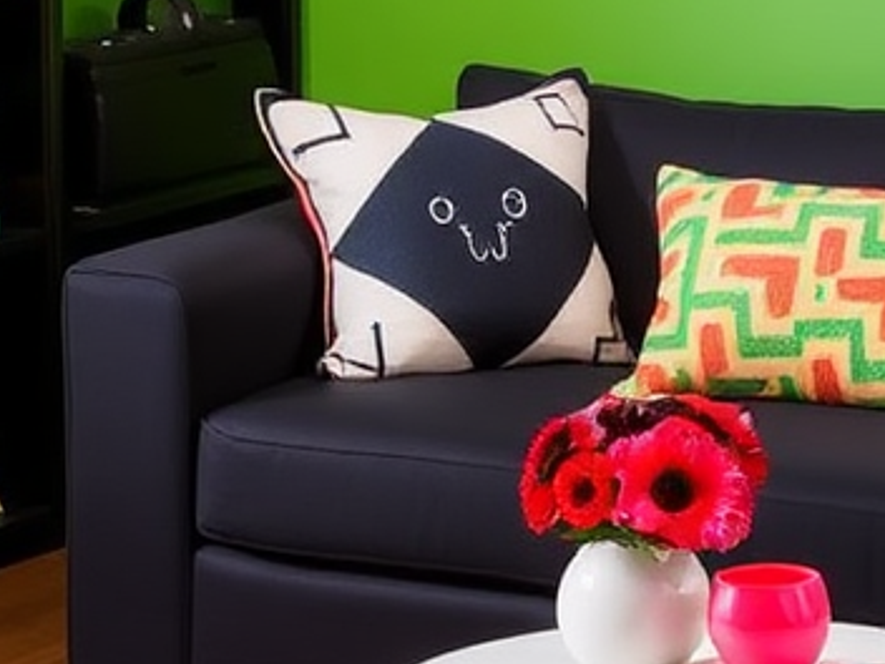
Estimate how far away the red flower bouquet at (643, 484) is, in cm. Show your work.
Edges: (523, 456), (765, 480)
Real size ≈ 22.0 cm
Apparent size = √((765 - 523)² + (480 - 456)²) = 243 px
Focal length ≈ 3730 px
Depth = focal length · real size / apparent size = 3730 · 22.0 / 243 = 337.7 cm
